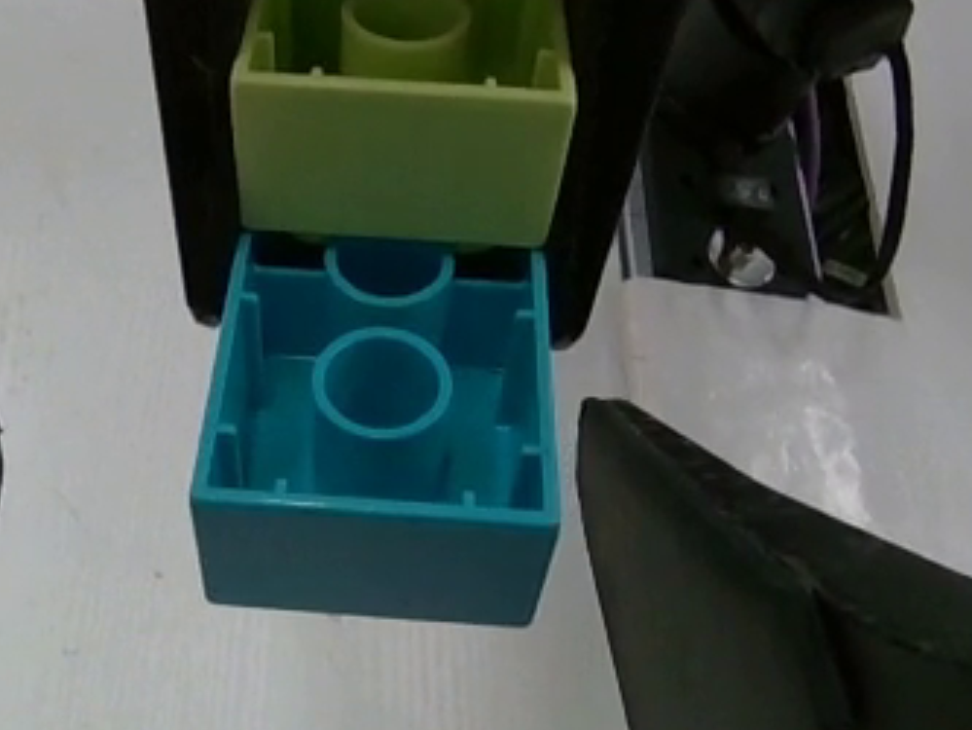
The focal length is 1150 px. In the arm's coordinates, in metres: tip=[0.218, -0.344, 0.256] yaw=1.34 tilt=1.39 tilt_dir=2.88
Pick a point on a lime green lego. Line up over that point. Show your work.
Lime green lego: at (404, 77)
Spot straight below the gripper: (278, 424)
Error right in the image ≈ 0.005 m
Error up in the image ≈ 0.017 m
Image right, in the arm's axes = (cos(yaw), sin(yaw)) = (cos(1.34), sin(1.34)) = (0.229, 0.973)
Image up, in the arm's axes = (-sin(yaw), cos(yaw)) = (-0.973, 0.229)
Move = error right × image right + error up × image up = 0.005 × (0.229, 0.973) + 0.017 × (-0.973, 0.229) = (-0.015, 0.009) m
New position = tip + move = (0.218, -0.344) + (-0.015, 0.009) = (0.203, -0.335) m
Distance to move = √((-0.015)² + 0.009²) = 0.017 m
Lined up to begin with (within 0.02 m)? 0.017 < 0.02, so yes
